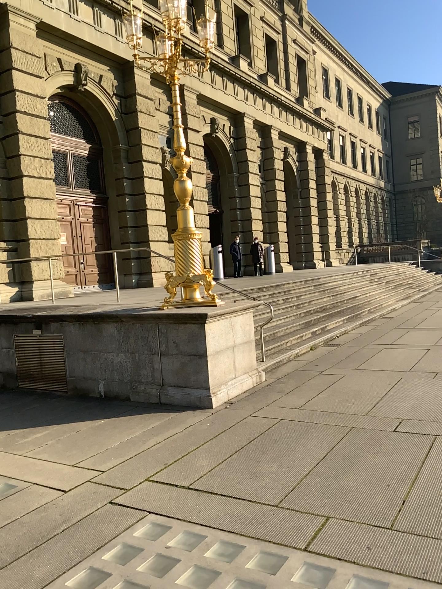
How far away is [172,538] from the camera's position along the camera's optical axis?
2.94 meters

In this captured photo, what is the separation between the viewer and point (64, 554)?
9.35 ft

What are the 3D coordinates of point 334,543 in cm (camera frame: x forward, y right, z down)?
(275, 64, 143)

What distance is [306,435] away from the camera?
174 inches

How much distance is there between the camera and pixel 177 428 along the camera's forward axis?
495 cm

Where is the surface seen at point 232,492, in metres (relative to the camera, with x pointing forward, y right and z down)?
(3.45, 0.09, 1.44)

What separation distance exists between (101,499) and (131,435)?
1.35 metres

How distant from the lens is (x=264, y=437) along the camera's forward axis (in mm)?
4469

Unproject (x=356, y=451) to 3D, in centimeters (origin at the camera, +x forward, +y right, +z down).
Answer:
(398, 111, 133)

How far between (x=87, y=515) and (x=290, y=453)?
166cm

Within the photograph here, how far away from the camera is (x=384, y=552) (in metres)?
2.62

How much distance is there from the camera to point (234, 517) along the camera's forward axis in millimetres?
3104

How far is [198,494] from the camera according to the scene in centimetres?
346

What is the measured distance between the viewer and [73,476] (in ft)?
12.9
